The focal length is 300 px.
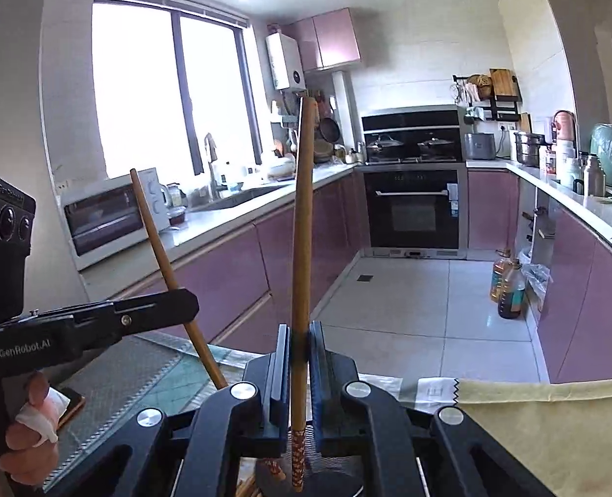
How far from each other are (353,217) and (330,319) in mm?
953

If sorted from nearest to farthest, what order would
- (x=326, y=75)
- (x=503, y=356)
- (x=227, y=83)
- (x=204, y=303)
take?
(x=204, y=303) → (x=503, y=356) → (x=227, y=83) → (x=326, y=75)

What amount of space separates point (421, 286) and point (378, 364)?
2.702 ft

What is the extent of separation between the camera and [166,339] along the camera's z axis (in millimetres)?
515

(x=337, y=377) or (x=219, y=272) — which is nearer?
(x=337, y=377)

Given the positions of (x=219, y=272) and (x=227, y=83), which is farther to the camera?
(x=227, y=83)

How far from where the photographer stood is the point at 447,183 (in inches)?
80.95

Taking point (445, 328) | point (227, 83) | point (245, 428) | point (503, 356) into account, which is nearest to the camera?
point (245, 428)

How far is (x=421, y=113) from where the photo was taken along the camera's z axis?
2.301m

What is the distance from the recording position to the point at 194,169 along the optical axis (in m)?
1.776

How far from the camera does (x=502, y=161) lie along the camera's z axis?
1.871m

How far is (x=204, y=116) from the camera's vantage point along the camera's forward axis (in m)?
1.845

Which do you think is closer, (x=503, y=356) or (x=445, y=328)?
(x=503, y=356)

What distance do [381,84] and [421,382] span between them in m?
2.776

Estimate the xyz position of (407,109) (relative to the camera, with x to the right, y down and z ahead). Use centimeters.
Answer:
(89.5, -122.6, 234.3)

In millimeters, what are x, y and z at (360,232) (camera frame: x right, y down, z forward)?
(460, -133, 2523)

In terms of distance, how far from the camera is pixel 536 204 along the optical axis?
1.271 metres

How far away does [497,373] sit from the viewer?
1.108m

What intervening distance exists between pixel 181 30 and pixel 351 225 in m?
1.997

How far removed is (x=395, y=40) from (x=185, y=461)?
305.9 cm

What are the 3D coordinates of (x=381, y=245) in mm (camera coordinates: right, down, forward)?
(642, -27, 2496)

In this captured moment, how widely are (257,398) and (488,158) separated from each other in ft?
8.072

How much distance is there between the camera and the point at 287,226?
1468 millimetres
